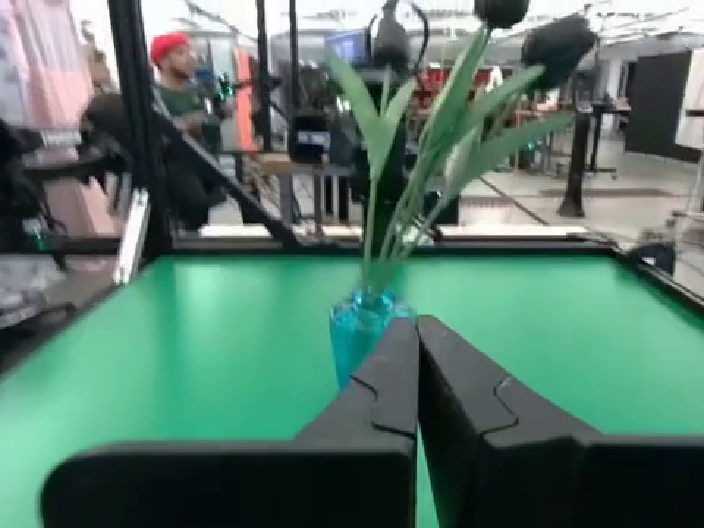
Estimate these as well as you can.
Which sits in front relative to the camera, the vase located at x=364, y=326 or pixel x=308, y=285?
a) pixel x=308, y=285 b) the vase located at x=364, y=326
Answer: b)
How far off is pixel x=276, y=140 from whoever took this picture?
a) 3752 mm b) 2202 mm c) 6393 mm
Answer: b)
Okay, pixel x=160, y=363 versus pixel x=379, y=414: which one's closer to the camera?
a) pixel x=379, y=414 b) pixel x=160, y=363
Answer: a)
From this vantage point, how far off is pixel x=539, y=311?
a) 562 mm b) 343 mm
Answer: a)
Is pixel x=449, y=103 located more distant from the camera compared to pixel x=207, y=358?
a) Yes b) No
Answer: b)
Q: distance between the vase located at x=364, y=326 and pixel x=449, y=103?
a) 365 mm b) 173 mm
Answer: b)
